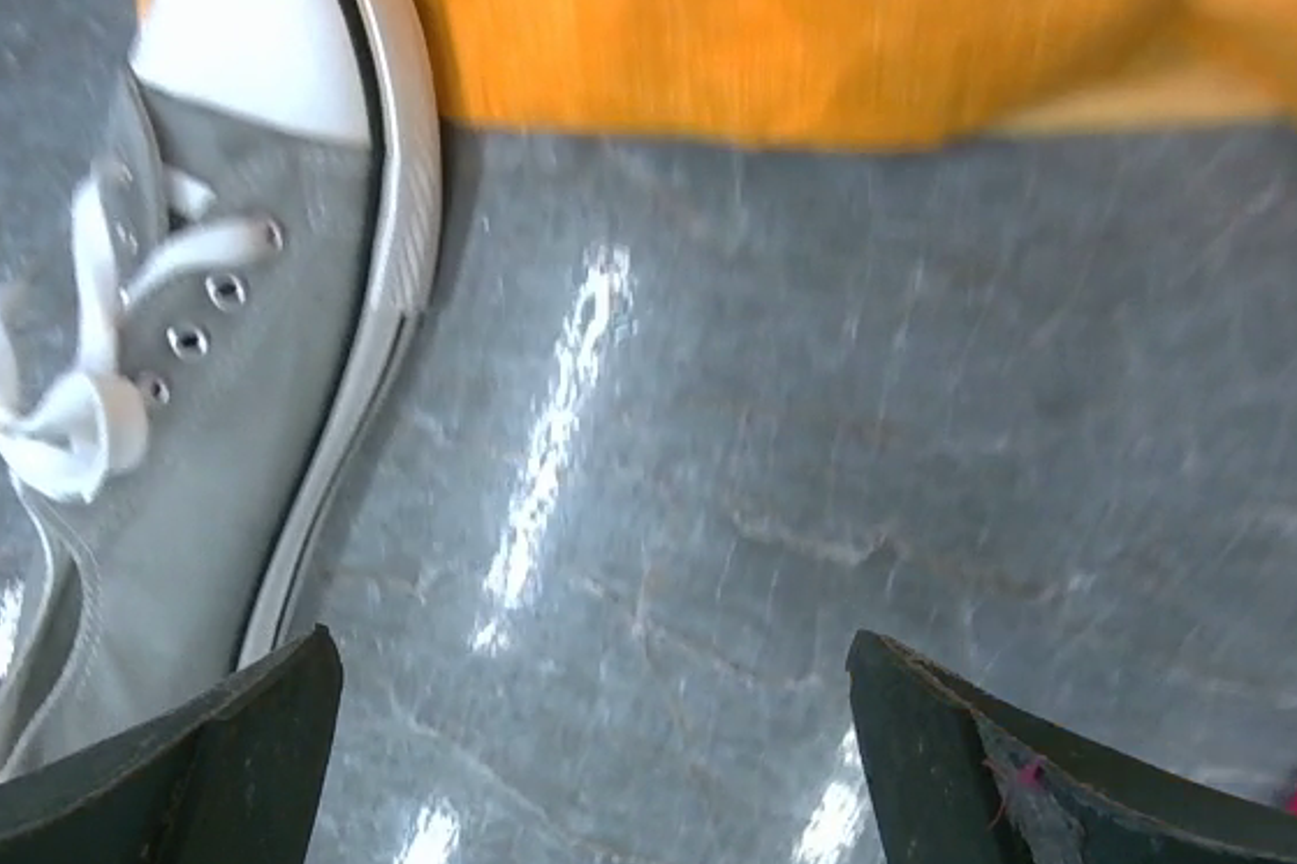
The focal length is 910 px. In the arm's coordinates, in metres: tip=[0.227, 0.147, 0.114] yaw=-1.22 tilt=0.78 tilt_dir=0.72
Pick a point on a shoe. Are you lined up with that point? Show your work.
Shoe: pixel (255, 209)
Going straight down, the gripper lands at: (720, 550)
Gap right in the image ≈ -0.106 m
Gap up in the image ≈ 0.087 m
Image right, in the arm's axes = (cos(yaw), sin(yaw)) = (cos(-1.22), sin(-1.22)) = (0.344, -0.939)
Image up, in the arm's axes = (-sin(yaw), cos(yaw)) = (0.939, 0.344)
Move = gap right * image right + gap up * image up = -0.106 * (0.344, -0.939) + 0.087 * (0.939, 0.344) = (0.045, 0.129) m
Target = tip + move = (0.227, 0.147) + (0.045, 0.129) = (0.272, 0.276) m
Length of the move = sqrt(0.045^2 + 0.129^2) = 0.137 m
Lined up (within 0.02 m)? 0.137 >= 0.02, so no
